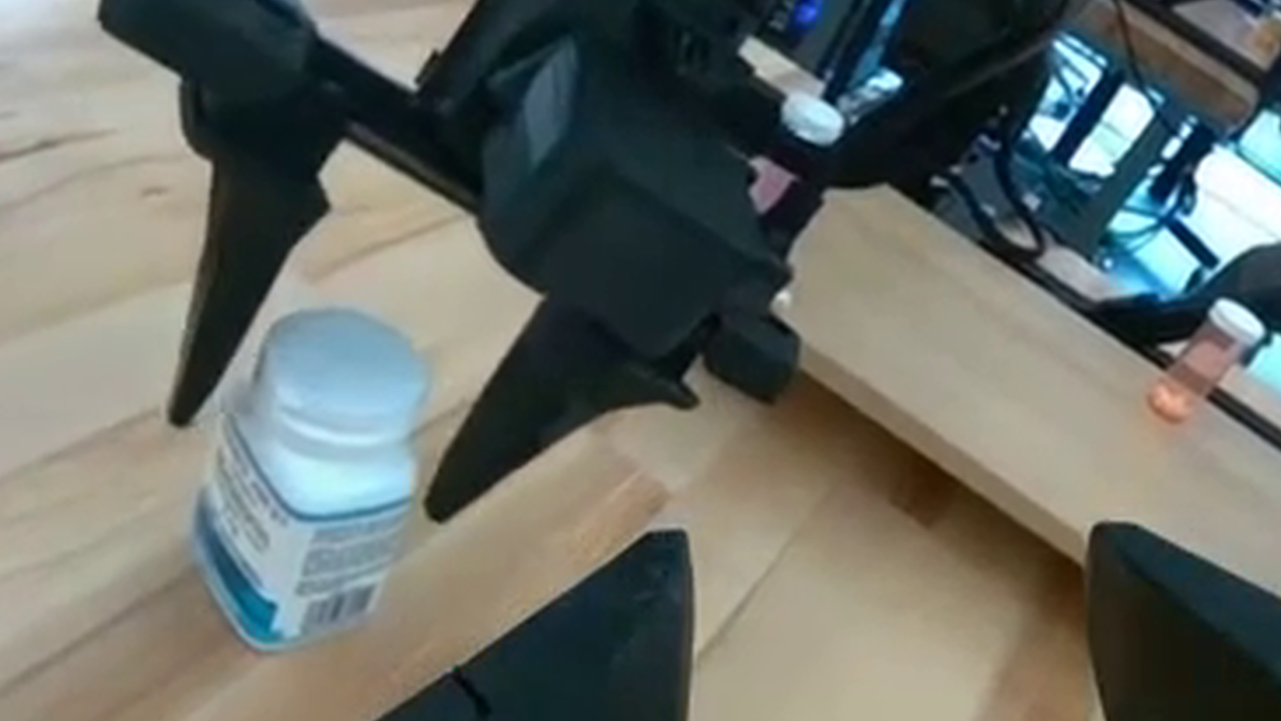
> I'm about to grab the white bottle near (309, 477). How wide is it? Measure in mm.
about 49 millimeters
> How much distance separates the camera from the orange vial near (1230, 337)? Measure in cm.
about 53.9 centimeters
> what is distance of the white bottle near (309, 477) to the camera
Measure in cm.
about 26.9 centimeters
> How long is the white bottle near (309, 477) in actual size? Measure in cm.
about 9.3 centimeters
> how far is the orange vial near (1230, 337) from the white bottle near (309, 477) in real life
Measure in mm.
about 424 millimeters
